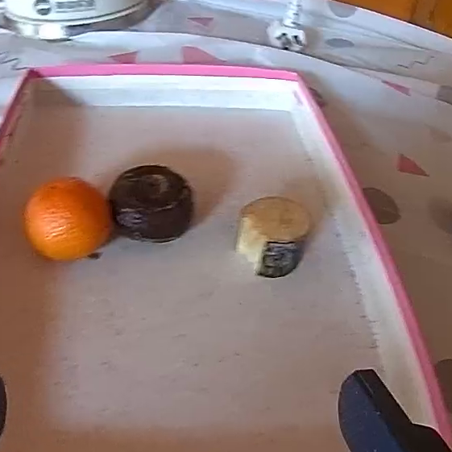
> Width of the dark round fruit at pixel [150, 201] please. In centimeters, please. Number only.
3.9
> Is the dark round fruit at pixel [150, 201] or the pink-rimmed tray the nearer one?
pink-rimmed tray
